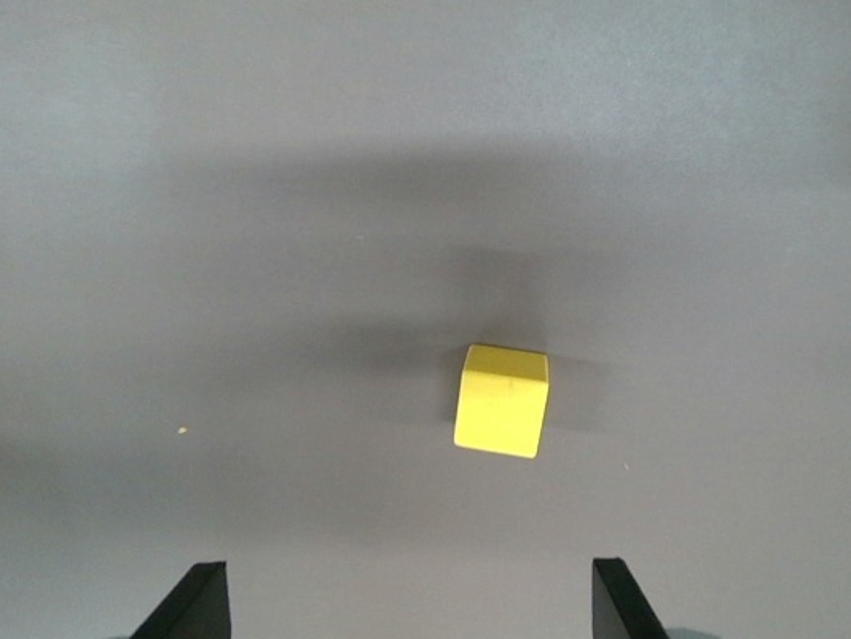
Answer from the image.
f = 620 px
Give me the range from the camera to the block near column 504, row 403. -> 35.8 cm.
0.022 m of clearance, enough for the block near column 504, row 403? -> Nope.
